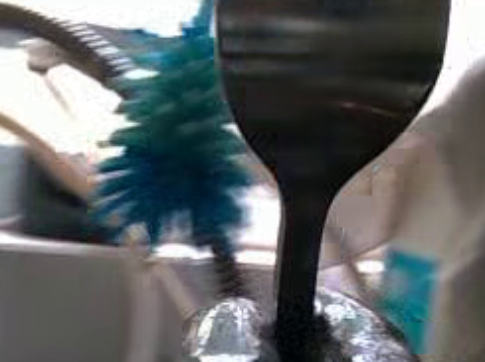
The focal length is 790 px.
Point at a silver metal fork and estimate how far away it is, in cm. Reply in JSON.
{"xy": [329, 60], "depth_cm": 9.3}
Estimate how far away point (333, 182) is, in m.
0.097
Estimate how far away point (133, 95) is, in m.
0.284
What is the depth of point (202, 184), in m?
0.280
